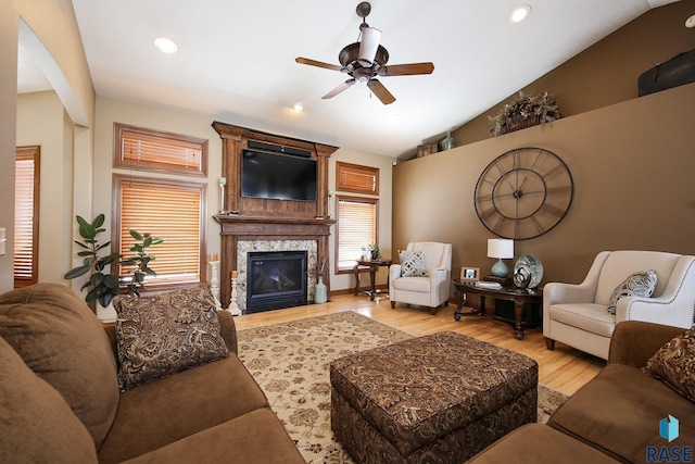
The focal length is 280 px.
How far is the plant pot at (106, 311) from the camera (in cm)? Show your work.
Endpoints: (112, 300), (112, 322)
Physical span ≈ 25.0 cm
Span in pixels = 322 - 300 = 22 px
Depth = focal length · physical span / span in pixels = 280 · 25.0 / 22 = 318.2 cm
